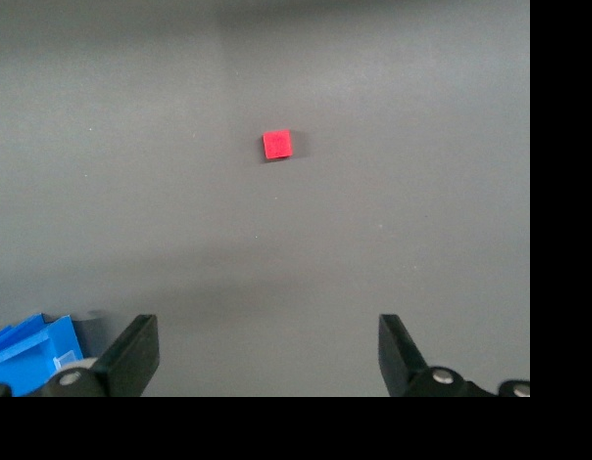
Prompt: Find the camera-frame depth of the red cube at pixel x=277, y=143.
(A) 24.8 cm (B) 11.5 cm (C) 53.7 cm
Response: C

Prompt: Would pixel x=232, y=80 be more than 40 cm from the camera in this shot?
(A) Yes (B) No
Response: A

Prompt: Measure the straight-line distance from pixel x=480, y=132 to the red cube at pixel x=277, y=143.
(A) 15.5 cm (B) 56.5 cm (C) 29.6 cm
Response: C

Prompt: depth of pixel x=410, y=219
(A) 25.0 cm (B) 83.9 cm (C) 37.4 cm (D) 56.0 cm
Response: D

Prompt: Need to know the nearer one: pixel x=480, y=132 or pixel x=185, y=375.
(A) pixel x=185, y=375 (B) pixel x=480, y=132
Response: B

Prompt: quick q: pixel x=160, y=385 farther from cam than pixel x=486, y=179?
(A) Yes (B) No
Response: A

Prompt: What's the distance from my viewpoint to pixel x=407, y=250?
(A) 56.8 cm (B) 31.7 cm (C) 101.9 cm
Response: A

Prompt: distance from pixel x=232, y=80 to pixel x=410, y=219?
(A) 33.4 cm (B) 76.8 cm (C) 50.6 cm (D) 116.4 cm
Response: A

